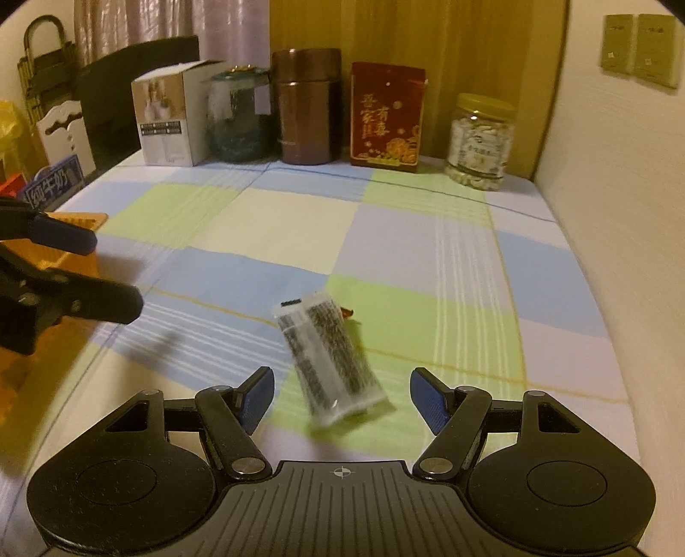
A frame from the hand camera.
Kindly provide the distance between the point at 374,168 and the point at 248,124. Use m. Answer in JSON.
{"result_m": 0.219}
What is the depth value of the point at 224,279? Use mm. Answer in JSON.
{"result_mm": 286}
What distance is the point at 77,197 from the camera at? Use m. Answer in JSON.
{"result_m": 0.437}
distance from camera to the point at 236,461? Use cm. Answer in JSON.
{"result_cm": 5.8}
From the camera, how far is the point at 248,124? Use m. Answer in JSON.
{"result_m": 0.454}
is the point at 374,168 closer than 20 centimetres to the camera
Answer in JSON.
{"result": false}
